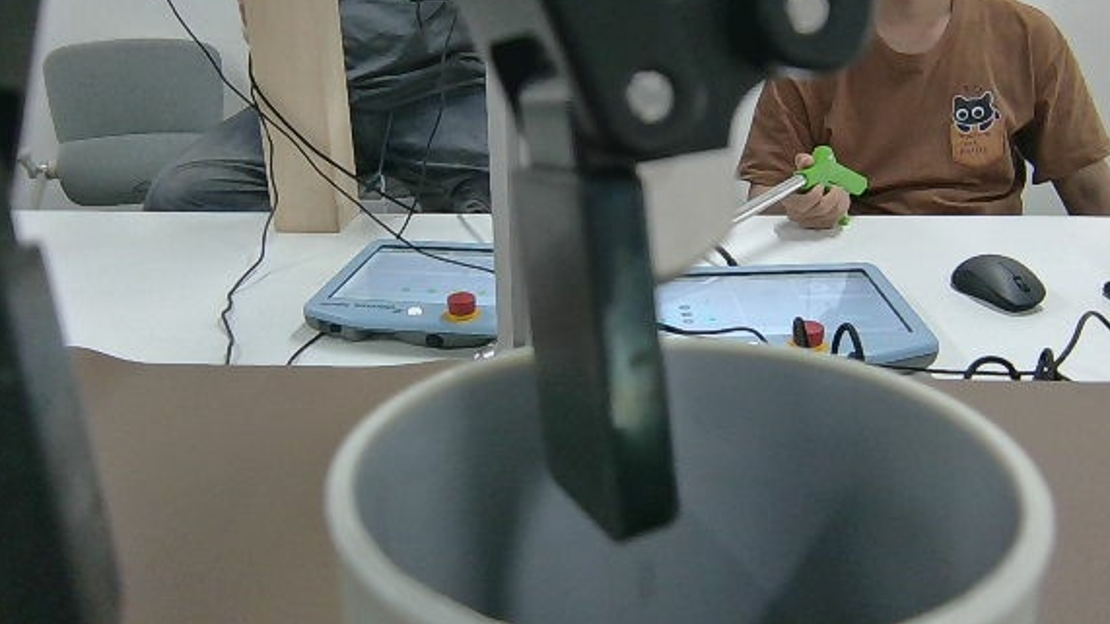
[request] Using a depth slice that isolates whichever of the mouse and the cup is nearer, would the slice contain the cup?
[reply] Yes
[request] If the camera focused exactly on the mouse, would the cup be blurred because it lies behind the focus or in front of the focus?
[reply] In front of the focus
